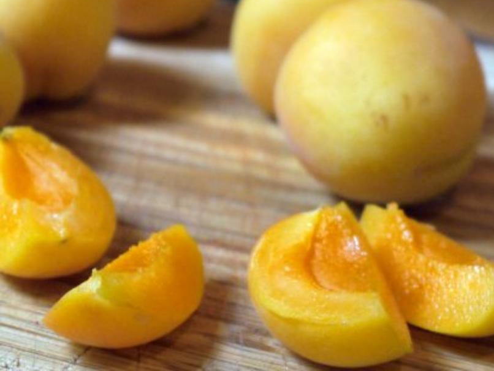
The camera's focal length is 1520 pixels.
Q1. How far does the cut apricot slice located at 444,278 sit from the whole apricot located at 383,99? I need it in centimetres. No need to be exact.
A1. About 4 centimetres.

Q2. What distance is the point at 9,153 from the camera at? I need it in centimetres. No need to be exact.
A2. About 32 centimetres.

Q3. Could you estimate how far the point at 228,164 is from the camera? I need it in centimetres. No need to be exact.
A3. About 36 centimetres.

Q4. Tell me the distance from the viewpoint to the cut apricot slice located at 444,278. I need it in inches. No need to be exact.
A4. About 12 inches.

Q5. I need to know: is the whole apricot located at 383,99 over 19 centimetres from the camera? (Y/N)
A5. Y.

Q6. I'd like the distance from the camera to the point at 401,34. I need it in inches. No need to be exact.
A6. About 13 inches.

